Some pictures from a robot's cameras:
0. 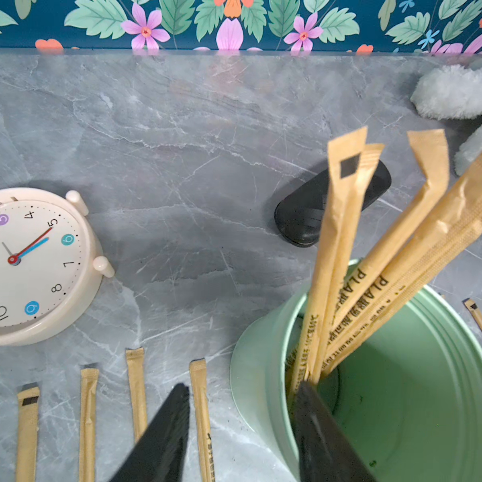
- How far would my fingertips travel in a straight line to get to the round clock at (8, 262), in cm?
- 24 centimeters.
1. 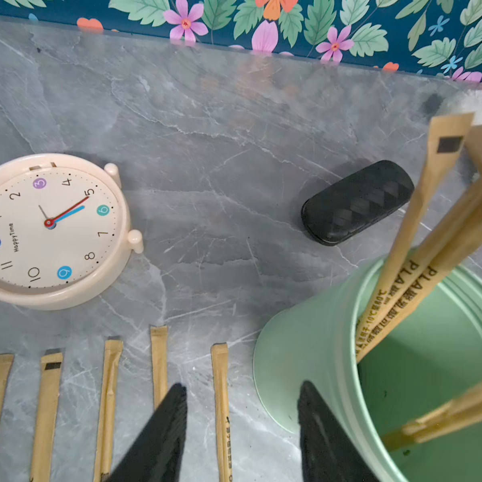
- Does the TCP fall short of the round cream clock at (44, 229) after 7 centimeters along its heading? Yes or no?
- Yes.
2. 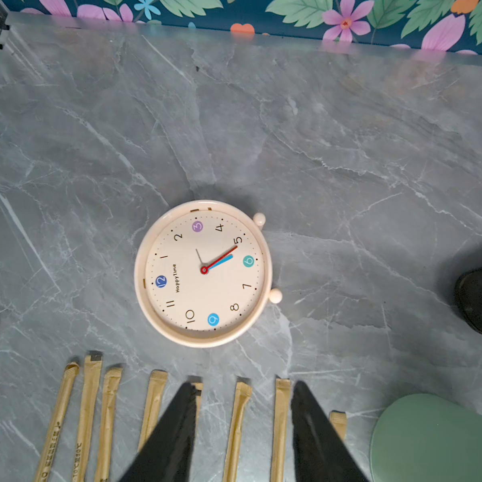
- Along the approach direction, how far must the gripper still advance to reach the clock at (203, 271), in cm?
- 14 centimeters.
